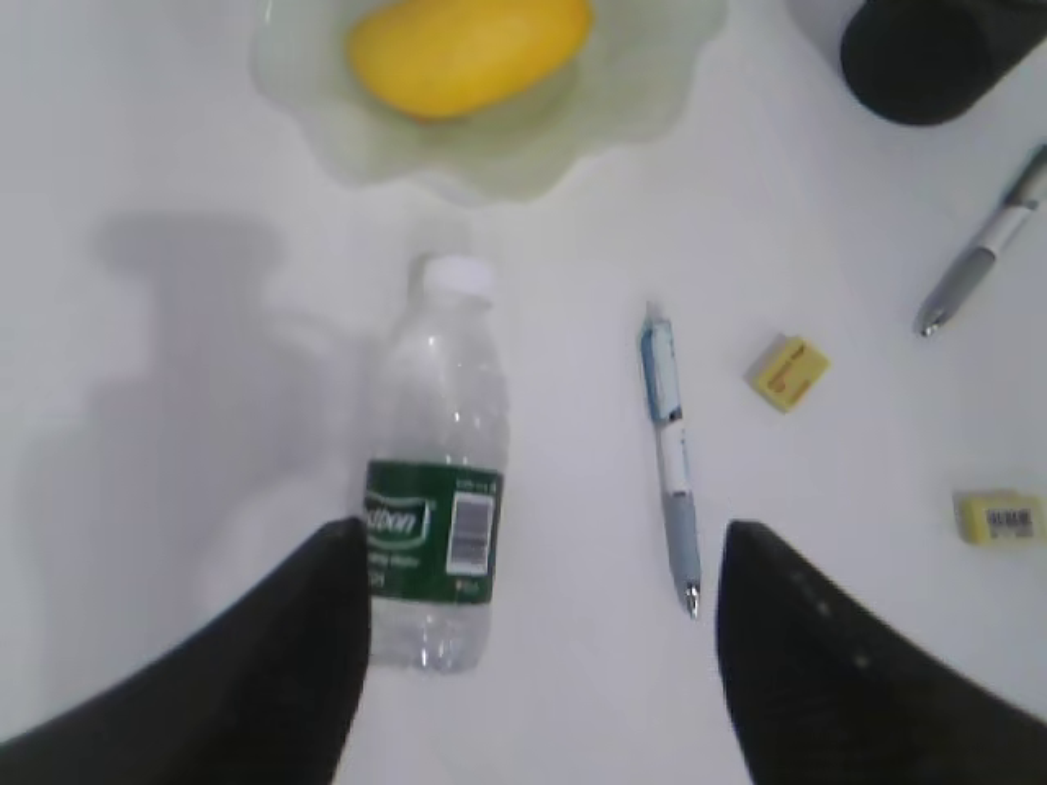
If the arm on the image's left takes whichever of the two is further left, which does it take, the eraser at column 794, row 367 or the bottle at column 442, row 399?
The bottle

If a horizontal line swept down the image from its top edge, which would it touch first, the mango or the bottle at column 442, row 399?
The mango

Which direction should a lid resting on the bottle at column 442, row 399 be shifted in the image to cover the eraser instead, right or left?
Right

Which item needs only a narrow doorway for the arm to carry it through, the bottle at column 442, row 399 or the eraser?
The eraser

